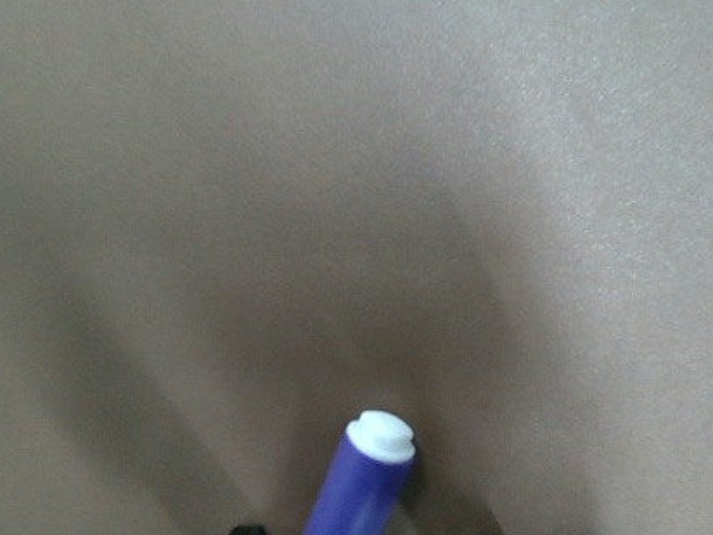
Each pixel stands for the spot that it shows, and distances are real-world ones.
distance point (260, 411) and point (381, 174)

about 5.6 cm

Could you estimate how far point (376, 139) is from the camera?

about 13.5 cm

Estimate depth: point (381, 174).

about 13.5 cm

Find the depth of point (601, 321).

about 13.3 cm

Estimate how far from the lens point (507, 219) is.

about 13.3 cm

